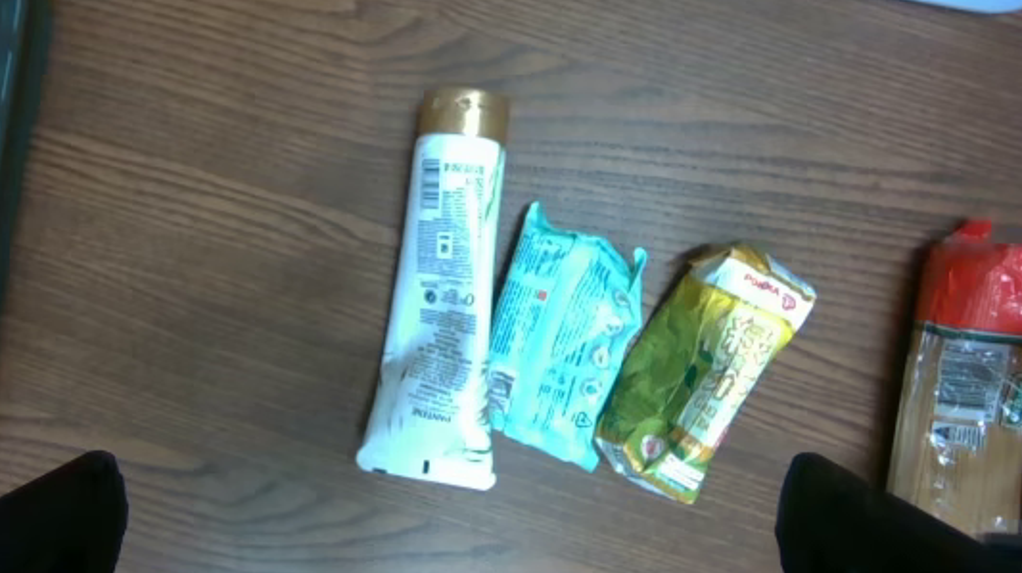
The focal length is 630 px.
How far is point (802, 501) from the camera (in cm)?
8.3
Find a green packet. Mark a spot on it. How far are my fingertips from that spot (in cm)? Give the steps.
Where the fingertips would meet: at (435, 488), depth ~ 9.5 cm
Green packet: at (568, 311), depth ~ 34.2 cm
Forward = object depth - fingertip depth = 34.2 - 9.5 = 24.7 cm
Right of the fingertips ~ 7.1 cm
Down from the fingertips ~ -1.0 cm
Straight-line distance = sqrt(forward**2 + right**2 + down**2) = sqrt(24.7**2 + 7.1**2 + (-1.0)**2) = 25.7 cm
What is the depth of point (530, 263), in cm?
34.2
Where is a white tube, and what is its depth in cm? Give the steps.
Location: (428, 426)
Edge pixels: (424, 478), (488, 94)
Span in the image = sqrt((488 - 424)**2 + (478 - 94)**2) = 389 px
Real span ~ 20.9 cm
Depth = focal length * real span / span in the image = 630 * 20.9 / 389 = 33.8 cm
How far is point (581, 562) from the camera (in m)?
0.368
